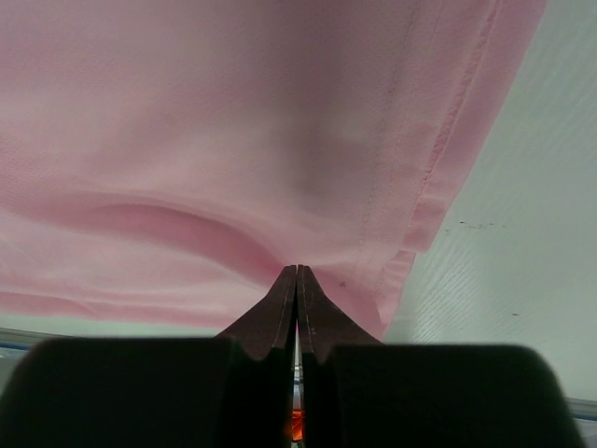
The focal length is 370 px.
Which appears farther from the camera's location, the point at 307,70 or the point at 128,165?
the point at 128,165

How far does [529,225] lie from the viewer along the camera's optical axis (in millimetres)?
157

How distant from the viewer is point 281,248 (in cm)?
18.5

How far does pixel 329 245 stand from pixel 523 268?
0.334ft

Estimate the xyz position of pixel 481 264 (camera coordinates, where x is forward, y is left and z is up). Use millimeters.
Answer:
(187, -94, -18)

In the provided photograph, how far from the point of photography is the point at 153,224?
0.178 m

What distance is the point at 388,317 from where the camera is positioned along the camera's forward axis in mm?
251

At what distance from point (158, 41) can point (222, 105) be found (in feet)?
0.085

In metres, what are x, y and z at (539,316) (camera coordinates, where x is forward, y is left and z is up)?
(0.230, -0.153, -0.056)

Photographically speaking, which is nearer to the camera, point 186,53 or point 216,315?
point 186,53

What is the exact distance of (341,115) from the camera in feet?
0.391

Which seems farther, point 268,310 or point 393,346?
point 268,310

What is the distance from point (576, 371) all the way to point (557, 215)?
242 millimetres

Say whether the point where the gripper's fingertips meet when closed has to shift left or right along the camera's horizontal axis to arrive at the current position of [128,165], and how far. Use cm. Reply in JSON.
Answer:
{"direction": "left", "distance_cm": 6.8}

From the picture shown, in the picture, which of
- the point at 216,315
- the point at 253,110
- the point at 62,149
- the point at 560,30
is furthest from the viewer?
the point at 216,315

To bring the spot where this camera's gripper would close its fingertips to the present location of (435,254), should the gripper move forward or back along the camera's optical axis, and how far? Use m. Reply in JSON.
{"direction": "forward", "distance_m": 0.032}

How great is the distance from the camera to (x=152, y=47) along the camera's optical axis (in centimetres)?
10.7

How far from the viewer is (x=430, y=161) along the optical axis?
0.131m

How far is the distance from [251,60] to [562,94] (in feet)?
0.303

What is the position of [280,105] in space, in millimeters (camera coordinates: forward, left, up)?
(119, 6, 40)

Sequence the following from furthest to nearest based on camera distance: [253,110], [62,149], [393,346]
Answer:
[62,149] > [253,110] > [393,346]

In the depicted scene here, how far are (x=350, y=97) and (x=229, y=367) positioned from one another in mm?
98

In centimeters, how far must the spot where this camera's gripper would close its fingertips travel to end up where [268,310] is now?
5.3

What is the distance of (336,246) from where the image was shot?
0.577ft

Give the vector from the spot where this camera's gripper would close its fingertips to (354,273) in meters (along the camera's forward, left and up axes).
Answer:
(0.045, -0.030, -0.006)

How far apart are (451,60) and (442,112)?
0.017 m

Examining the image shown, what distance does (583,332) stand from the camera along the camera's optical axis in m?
0.242
